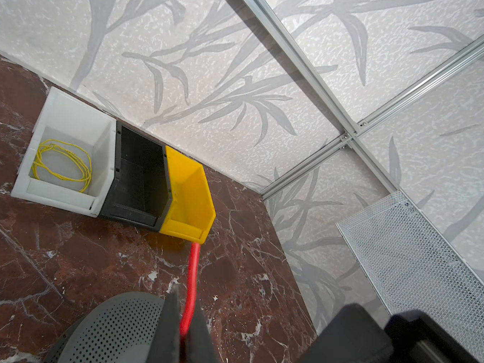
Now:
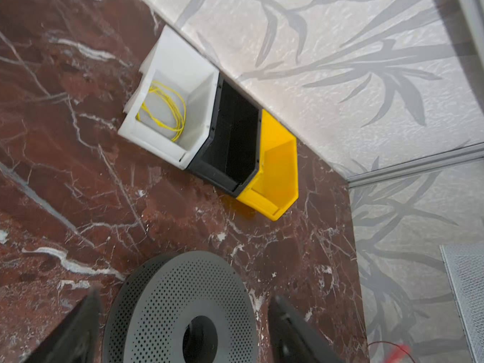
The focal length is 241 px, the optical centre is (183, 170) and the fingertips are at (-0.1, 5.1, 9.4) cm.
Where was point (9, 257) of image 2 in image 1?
out of view
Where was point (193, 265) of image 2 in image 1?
[119, 311]
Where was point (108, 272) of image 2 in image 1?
[17, 359]
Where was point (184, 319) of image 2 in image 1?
out of view
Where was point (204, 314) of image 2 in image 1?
[140, 361]
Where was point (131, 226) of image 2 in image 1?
[41, 294]
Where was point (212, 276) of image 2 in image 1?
[143, 316]
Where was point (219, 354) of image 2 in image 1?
out of view
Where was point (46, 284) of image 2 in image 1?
out of view
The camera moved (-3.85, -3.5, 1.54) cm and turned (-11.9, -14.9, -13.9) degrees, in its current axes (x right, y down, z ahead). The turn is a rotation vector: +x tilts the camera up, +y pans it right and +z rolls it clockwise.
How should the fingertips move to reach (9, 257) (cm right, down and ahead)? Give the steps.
In image 1: out of view, so can't triangulate
Depth ≈ 26.0 cm
Right of the camera ≈ -18.8 cm
Down from the camera ≈ 8.8 cm
Offset = (right, down, depth) - fingertips = (-18.8, 8.8, 26.0) - (-0.1, 5.1, 9.4) = (-18.7, 3.7, 16.6) cm
Between the fingers? no
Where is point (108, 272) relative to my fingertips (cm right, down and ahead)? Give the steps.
In image 1: (17, 359)
Lens distortion: small, but non-square pixels can throw off triangulation
Depth ≈ 31.5 cm
Right of the camera ≈ -9.7 cm
Down from the camera ≈ 12.5 cm
Offset = (right, down, depth) - fingertips = (-9.7, 12.5, 31.5) - (-0.1, 5.1, 9.4) = (-9.6, 7.4, 22.1) cm
Between the fingers? no
